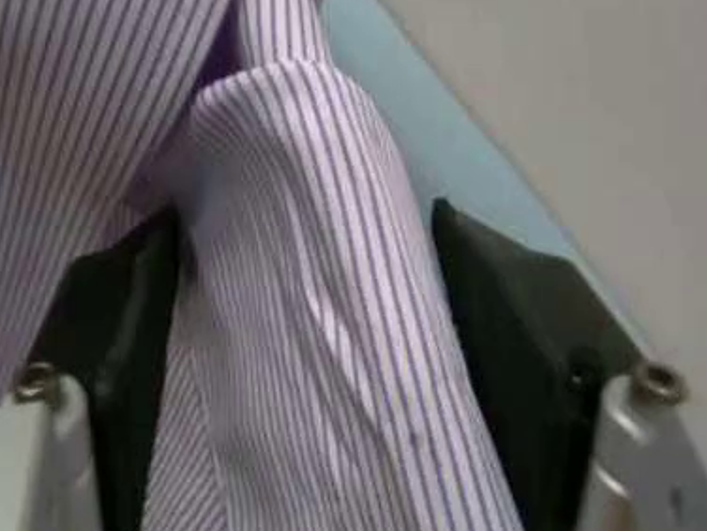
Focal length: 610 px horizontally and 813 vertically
(1) How far back from the lens is the spot at pixel (630, 281) in millimeters? Leave out the unit.
Solution: 693
(2) what depth is the spot at pixel (683, 113) at
Report lengths in millimeters. Leave out the unit.
Solution: 625
(3) What depth would a depth sensor at the camera report for the spot at pixel (575, 130) in millimeters? Leave out the unit.
Solution: 690
(4) Please estimate how far the spot at pixel (575, 130) lies from the spot at pixel (645, 21). Report lengths in millimeters. Leave out the unit.
Solution: 102
(5) Work out how far the spot at pixel (664, 0) is from the spot at pixel (630, 281). Report lengths in millimeters. Leave out the unit.
Solution: 212
(6) Where along the depth axis is the spot at pixel (645, 21), counting from the camera in millimeters? Leave out the unit.
Solution: 623
